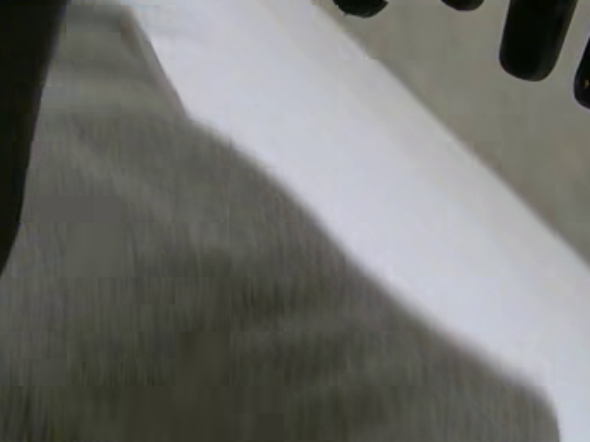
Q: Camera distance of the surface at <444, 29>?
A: ~75.4 centimetres
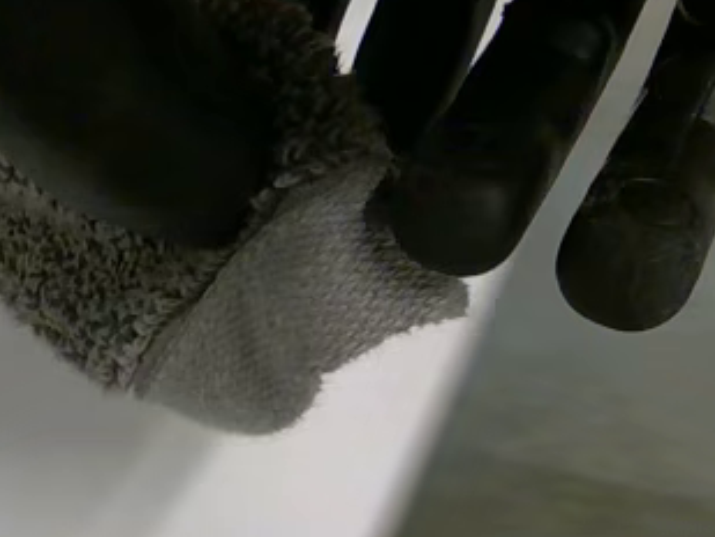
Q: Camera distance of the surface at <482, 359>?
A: ~80.3 centimetres
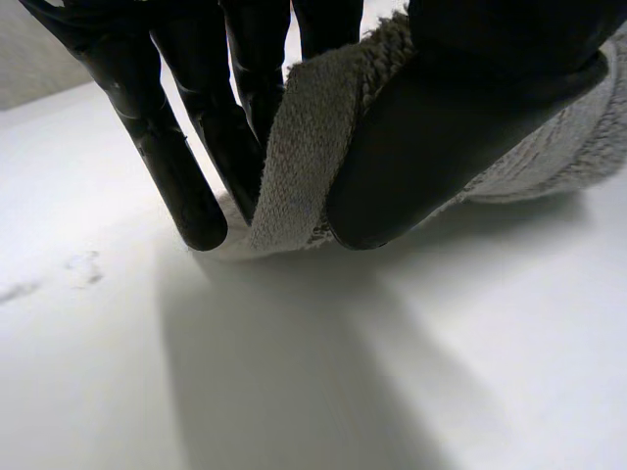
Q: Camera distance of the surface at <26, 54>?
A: ~59.8 centimetres
